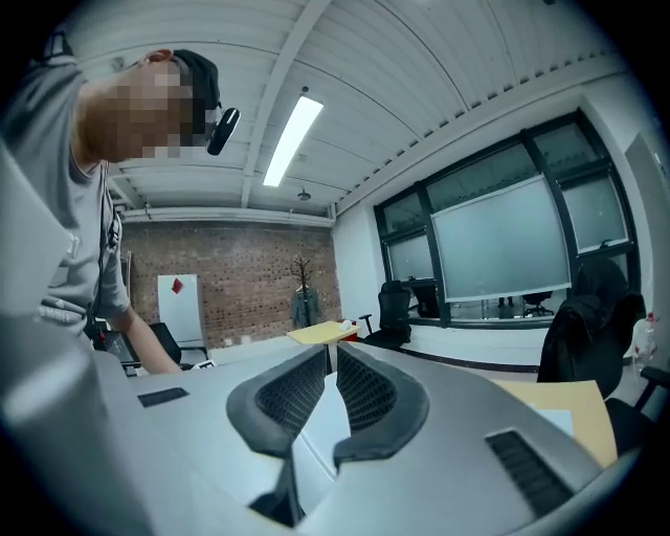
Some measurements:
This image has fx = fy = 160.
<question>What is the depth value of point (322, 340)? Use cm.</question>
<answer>139.2</answer>
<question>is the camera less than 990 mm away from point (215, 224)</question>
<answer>No</answer>
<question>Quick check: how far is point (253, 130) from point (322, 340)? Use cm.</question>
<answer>214.4</answer>
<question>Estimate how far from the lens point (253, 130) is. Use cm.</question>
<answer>117.7</answer>
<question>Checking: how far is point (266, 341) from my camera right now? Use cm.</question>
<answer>261.1</answer>
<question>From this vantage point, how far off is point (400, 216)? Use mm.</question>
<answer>2687</answer>
